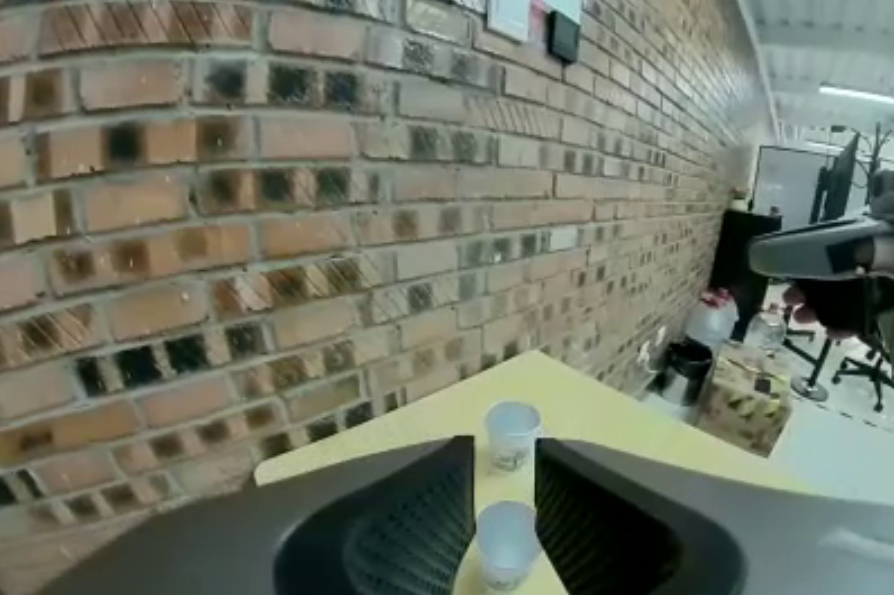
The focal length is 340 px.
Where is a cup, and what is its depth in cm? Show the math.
Pixel: (511, 423)
Edge pixels: (513, 403), (513, 470)
Apparent size = 470 - 403 = 67 px
Actual size ≈ 9.3 cm
Depth = focal length · actual size / apparent size = 340 · 9.3 / 67 = 47.2 cm
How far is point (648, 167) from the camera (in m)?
1.028
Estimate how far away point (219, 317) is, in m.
0.331
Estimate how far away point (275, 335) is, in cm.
38.5
